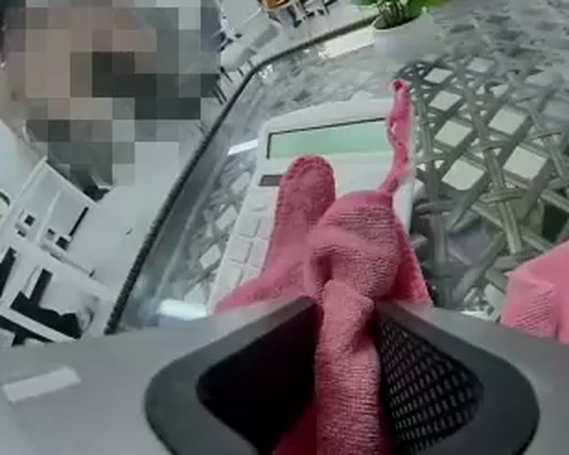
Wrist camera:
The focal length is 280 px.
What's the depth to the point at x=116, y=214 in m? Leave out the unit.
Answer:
2.511
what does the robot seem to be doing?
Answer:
Probably wiping a calculator with a cloth
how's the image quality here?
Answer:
Brightly lit but a bit soft, with one area at the upper left pixelated.
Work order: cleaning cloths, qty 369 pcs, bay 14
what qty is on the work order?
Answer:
369 pcs
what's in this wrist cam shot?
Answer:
A gripper holds a bunched pink cloth over a white calculator on a glass-topped woven table, with a potted plant and white chairs behind and a pixelated patch at upper left.
